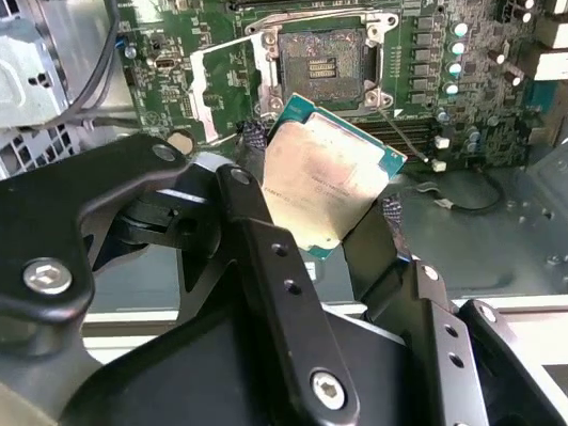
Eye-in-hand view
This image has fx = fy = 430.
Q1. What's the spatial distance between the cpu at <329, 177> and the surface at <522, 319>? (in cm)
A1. 15.8 cm.

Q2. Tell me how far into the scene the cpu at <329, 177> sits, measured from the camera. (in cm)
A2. 14.3 cm.

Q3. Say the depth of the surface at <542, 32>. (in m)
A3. 0.273 m.

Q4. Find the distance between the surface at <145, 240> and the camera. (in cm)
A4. 10.2 cm.

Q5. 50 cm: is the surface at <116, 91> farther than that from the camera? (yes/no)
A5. No.

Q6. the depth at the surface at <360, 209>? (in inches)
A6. 5.8 in.

